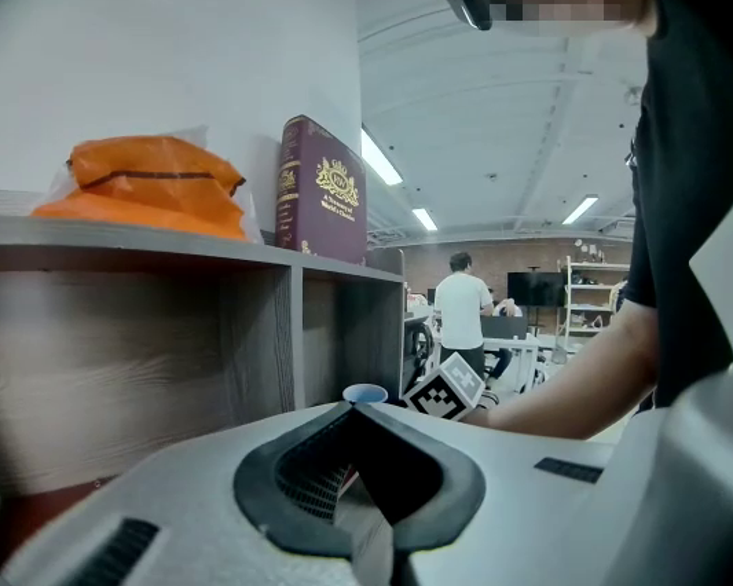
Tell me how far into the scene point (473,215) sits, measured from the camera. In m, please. 3.8 metres
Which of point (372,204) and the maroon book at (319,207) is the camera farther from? point (372,204)
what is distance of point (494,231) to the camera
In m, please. 4.0 metres
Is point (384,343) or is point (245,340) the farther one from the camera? point (384,343)
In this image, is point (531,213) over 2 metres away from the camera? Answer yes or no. yes
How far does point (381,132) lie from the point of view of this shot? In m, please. 1.9 metres
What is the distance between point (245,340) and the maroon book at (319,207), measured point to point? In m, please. 0.2 metres
